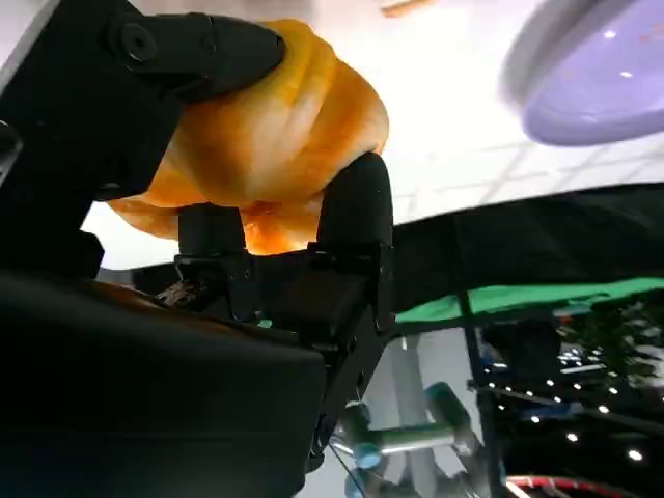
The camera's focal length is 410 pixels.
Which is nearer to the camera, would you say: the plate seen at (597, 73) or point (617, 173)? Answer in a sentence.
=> The closer one is the plate seen at (597, 73).
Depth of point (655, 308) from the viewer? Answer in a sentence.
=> The camera is 360.7cm from point (655, 308).
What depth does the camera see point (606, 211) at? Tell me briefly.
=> Close to 85.6cm.
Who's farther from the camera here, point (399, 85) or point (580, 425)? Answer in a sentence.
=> Point (580, 425) is further.
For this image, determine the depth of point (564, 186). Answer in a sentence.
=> I'd estimate 48.4cm.
